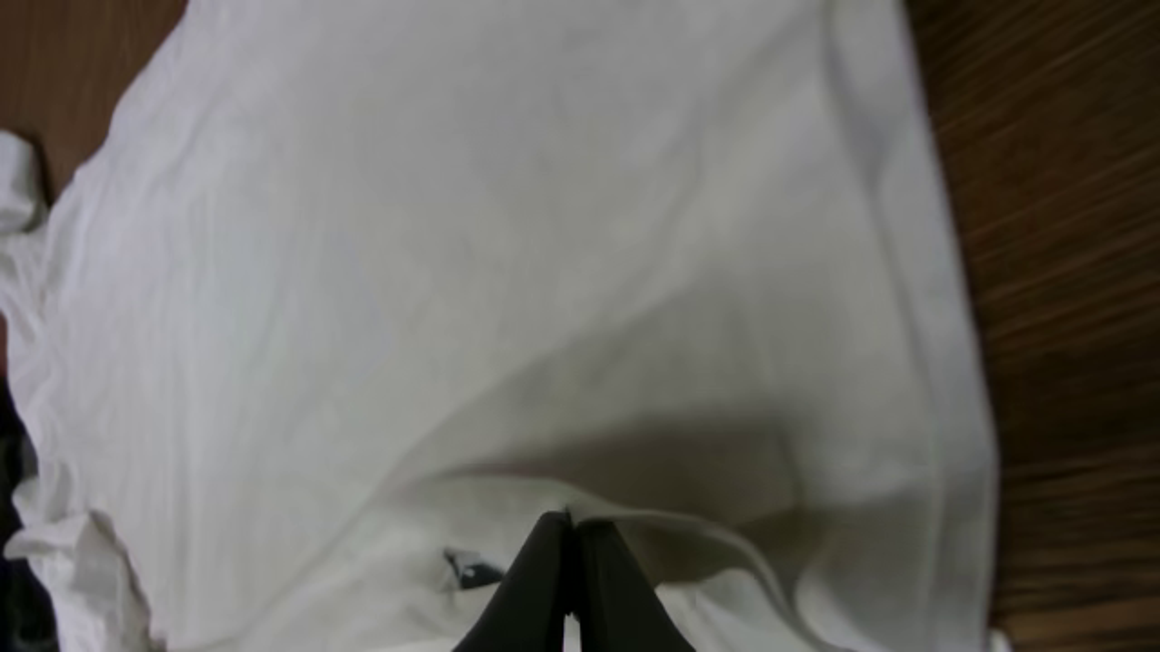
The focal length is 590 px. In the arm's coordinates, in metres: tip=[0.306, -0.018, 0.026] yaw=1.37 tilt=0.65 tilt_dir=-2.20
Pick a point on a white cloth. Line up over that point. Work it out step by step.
White cloth: pixel (497, 236)
Spot straight below the gripper: (670, 467)
Gap right in the picture ≈ -0.047 m
Gap up in the picture ≈ 0.047 m
Picture right, in the arm's axes = (cos(yaw), sin(yaw)) = (cos(1.37), sin(1.37)) = (0.199, 0.980)
Picture up, in the arm's axes = (-sin(yaw), cos(yaw)) = (-0.980, 0.199)
Move = gap right * picture right + gap up * picture up = -0.047 * (0.199, 0.980) + 0.047 * (-0.980, 0.199) = (-0.055, -0.037) m
Target = tip + move = (0.306, -0.018) + (-0.055, -0.037) = (0.251, -0.055) m
Length of the move = sqrt((-0.055)^2 + (-0.037)^2) = 0.066 m
Lined up before moving (within 0.02 m)? 0.066 >= 0.02, so no
